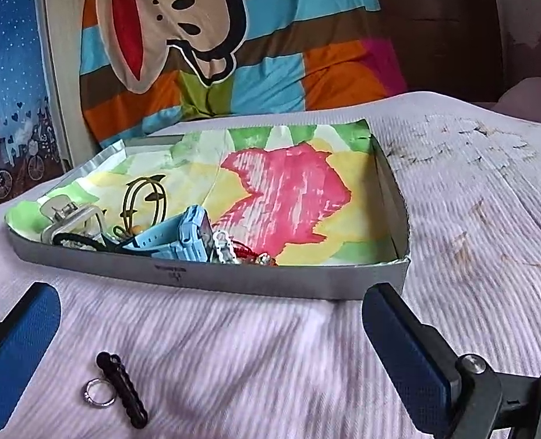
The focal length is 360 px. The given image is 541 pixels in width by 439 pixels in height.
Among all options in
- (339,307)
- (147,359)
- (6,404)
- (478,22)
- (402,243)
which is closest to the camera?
(6,404)

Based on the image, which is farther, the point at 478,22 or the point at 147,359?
the point at 478,22

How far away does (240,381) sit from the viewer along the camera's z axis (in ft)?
0.60

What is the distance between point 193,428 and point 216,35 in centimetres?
150.4

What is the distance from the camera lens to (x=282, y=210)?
13.74 inches

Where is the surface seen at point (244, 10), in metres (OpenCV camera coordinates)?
(-0.081, -0.891, 1.343)

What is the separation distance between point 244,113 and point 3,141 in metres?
0.83

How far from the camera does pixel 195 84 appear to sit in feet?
4.28

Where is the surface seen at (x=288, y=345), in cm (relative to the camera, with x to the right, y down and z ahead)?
(1.2, 7.4, 20.2)

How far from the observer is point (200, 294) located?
247 millimetres

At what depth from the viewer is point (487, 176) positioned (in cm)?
31.5

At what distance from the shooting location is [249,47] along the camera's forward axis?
134.1 cm

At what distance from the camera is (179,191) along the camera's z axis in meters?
0.39

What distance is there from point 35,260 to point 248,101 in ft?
3.55

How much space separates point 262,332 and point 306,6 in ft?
4.65

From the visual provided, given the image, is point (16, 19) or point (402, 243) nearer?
point (402, 243)

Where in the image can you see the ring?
(99, 392)

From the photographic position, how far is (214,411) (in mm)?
169
